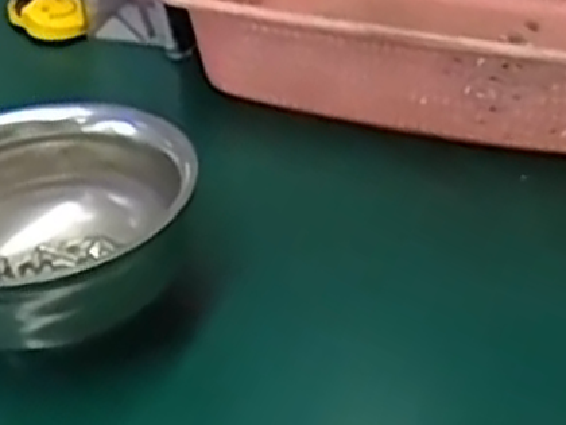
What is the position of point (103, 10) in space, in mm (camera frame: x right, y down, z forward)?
(-120, -135, 715)

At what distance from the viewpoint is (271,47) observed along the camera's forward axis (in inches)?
21.69

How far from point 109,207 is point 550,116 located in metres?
0.219

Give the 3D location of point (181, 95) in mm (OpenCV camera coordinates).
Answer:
(-62, -71, 650)

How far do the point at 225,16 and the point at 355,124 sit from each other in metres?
0.090

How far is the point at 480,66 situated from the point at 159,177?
0.161 m

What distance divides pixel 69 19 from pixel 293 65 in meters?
0.192

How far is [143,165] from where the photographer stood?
48.7cm

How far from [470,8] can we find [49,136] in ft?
1.090

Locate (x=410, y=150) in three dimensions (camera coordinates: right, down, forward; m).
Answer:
(0.068, -0.033, 0.566)

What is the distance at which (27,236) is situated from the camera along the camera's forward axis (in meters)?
0.480

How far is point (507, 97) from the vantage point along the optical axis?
0.518m

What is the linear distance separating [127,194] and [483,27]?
1.055ft

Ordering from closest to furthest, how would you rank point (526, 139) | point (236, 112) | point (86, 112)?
point (86, 112)
point (526, 139)
point (236, 112)

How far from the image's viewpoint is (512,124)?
53.2 cm

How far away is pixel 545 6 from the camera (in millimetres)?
680

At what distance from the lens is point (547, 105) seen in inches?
20.30

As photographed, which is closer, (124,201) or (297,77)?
(124,201)

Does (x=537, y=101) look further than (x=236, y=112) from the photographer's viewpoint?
No

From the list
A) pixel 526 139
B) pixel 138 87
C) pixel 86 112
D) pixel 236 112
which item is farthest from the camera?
pixel 138 87

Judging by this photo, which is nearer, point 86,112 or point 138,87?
point 86,112

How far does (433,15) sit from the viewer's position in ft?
2.327

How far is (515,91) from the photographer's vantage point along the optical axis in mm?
513
